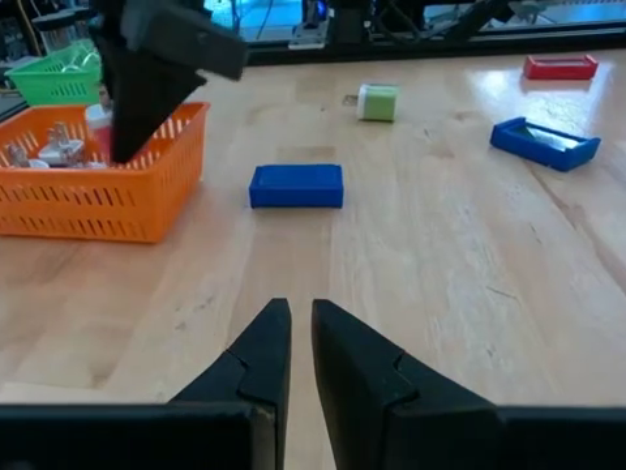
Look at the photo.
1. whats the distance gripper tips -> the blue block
roughly 17.7 cm
